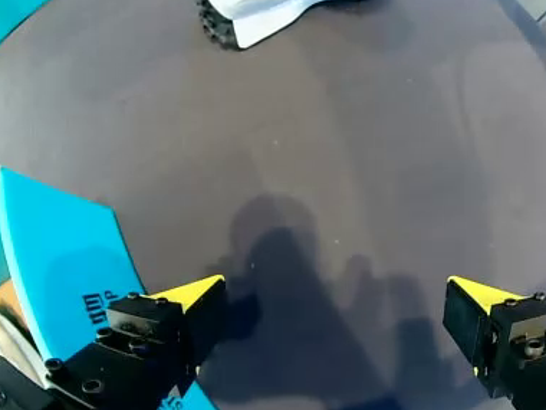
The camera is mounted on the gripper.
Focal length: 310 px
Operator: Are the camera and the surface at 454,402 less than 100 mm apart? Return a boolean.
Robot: false
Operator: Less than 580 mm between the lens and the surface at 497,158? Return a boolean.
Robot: true
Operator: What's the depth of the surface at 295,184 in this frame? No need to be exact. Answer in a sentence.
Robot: Looking through the camera, the surface at 295,184 is about 260 mm away.
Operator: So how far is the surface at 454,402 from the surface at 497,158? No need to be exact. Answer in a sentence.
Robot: The distance of the surface at 454,402 from the surface at 497,158 is about 264 mm.
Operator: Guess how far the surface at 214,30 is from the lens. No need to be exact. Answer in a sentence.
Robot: The surface at 214,30 lies at roughly 271 mm from the camera.
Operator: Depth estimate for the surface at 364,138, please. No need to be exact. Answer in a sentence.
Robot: The distance between the lens and the surface at 364,138 is 263 mm.
